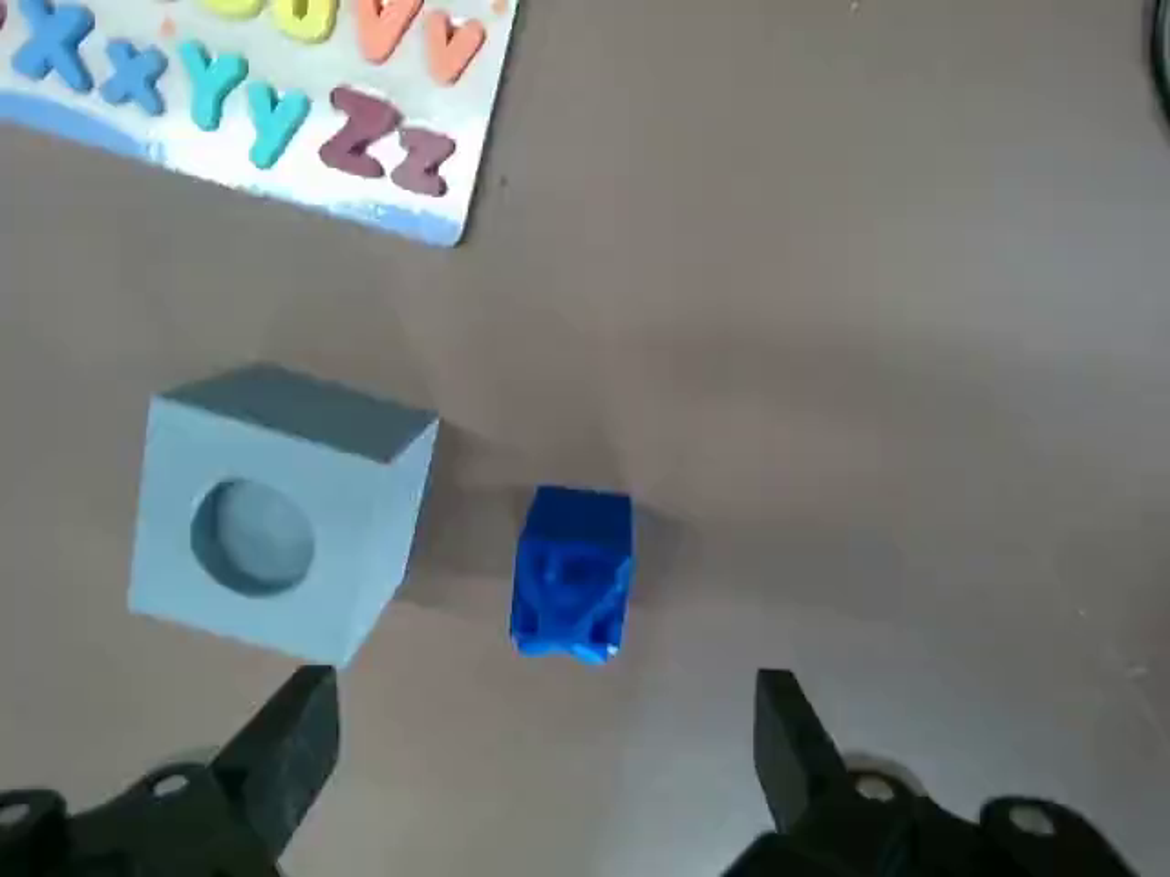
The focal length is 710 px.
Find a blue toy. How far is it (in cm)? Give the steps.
Position in the image: (574, 570)
Edge pixels: (515, 566), (631, 582)
Size in the image = √((631 - 515)² + (582 - 566)²) = 117 px
Physical size ≈ 4.5 cm
Distance = focal length · physical size / size in the image = 710 · 4.5 / 117 = 27.3 cm
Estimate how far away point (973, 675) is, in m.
0.36
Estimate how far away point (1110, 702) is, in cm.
36.0
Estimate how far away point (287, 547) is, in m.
0.28
